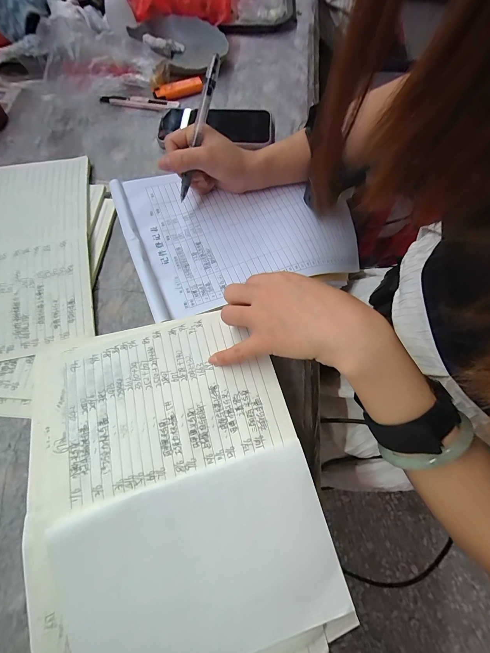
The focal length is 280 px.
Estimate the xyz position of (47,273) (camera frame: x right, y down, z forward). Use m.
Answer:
(-0.221, -0.058, 0.317)

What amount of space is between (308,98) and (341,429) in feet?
1.655

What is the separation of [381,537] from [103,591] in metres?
1.010

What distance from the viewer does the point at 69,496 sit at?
0.214 metres

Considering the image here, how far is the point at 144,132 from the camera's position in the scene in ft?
1.427

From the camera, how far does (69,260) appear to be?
32.4 cm

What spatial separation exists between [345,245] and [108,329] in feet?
1.034

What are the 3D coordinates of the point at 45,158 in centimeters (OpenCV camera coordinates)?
(-29.1, -24.5, 41.6)

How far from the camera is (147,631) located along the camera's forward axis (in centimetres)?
19.6

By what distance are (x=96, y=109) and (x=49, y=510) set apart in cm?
54.3

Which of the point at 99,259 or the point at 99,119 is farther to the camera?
the point at 99,119

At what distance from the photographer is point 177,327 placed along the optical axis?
271mm

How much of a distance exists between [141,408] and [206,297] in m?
0.131

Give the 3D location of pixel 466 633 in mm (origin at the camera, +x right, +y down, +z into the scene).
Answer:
(665, 925, 826)

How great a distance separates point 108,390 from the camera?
0.815ft

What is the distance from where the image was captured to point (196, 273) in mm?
324

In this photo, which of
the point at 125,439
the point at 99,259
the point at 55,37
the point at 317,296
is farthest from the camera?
the point at 55,37

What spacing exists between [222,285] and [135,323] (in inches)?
4.09

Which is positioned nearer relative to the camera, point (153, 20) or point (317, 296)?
point (317, 296)

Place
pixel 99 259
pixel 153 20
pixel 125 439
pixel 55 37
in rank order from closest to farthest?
1. pixel 125 439
2. pixel 99 259
3. pixel 55 37
4. pixel 153 20

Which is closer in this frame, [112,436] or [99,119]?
[112,436]

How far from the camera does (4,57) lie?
379 millimetres

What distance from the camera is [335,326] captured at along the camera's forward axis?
18.4 cm
